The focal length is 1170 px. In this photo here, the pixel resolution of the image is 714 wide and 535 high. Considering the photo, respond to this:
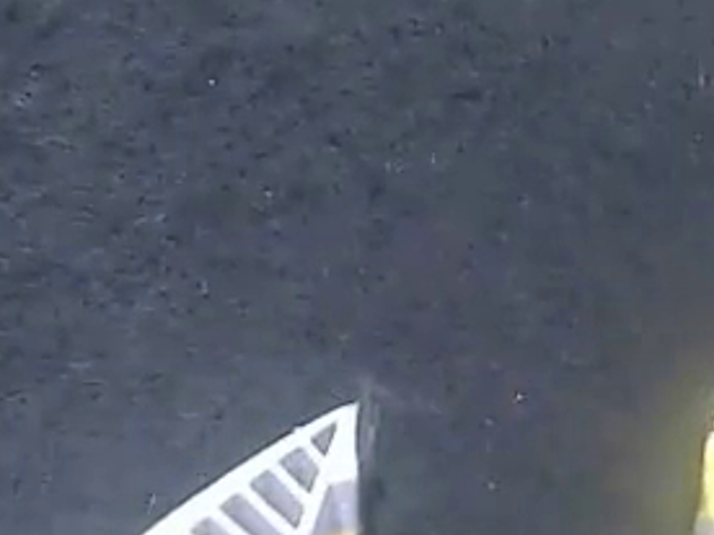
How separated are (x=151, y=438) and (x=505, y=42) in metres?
0.11

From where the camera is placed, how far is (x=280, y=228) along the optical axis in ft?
0.67

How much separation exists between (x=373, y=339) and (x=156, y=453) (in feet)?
0.13

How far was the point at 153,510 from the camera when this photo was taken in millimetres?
176

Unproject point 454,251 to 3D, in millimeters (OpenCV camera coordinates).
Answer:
(17, -3, 211)

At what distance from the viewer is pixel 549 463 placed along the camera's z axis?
0.20m

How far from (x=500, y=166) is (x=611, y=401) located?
0.05 metres

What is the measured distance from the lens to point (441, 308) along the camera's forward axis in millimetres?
205

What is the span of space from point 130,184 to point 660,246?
3.92 inches

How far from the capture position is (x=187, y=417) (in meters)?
0.18

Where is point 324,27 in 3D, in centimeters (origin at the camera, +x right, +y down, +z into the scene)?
(-0.6, -4.6, 22.6)

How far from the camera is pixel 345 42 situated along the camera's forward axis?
226 mm

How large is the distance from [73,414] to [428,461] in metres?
0.06

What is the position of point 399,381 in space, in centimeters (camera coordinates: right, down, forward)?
(0.7, 1.9, 19.7)

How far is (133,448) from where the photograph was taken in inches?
7.07

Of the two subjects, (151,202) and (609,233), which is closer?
(151,202)

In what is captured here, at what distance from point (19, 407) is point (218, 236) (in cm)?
4.2

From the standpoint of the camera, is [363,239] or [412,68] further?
[412,68]

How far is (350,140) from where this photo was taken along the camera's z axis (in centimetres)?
21.6

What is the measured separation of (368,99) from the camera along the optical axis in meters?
0.22

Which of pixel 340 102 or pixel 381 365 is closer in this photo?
pixel 381 365
